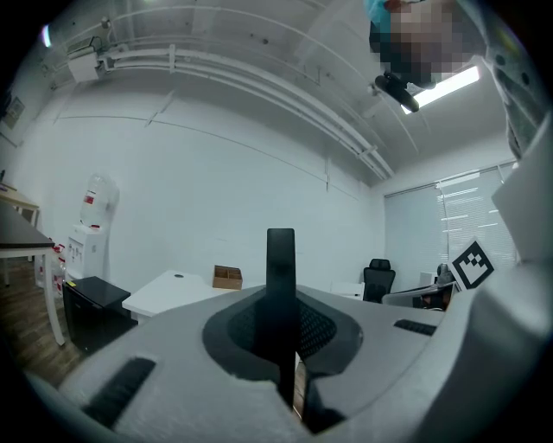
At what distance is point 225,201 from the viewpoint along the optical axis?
1.225 meters

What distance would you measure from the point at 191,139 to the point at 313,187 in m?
1.610

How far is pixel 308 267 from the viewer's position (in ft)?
5.146

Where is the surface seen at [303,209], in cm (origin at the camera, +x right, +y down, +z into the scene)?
(33.8, -14.1, 163.3)

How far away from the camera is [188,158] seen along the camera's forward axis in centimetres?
109.8

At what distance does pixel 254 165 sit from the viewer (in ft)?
4.632

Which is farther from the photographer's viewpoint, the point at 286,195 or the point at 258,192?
the point at 286,195

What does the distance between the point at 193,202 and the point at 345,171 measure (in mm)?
2447

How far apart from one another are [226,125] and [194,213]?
113.1 cm

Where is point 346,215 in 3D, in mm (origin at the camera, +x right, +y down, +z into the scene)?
(1164, -98, 2026)

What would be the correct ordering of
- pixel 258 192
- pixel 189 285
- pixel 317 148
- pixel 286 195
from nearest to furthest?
pixel 189 285 < pixel 258 192 < pixel 286 195 < pixel 317 148

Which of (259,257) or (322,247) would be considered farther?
(322,247)

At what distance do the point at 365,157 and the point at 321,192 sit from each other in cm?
109.5

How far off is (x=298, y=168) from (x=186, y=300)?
177.4cm

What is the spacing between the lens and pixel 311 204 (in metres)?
1.702

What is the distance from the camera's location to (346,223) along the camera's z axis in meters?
1.988

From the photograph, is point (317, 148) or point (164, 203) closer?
point (164, 203)

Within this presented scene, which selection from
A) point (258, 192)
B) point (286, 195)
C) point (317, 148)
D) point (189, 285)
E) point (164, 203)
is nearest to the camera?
point (189, 285)

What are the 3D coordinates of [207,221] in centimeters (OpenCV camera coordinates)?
(-64.3, 1.0, 113.1)

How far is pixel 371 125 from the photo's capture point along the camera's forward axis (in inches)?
79.40

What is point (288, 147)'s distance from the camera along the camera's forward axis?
1.684m

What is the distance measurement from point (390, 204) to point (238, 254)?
2847 mm

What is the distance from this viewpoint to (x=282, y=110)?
1.772 metres
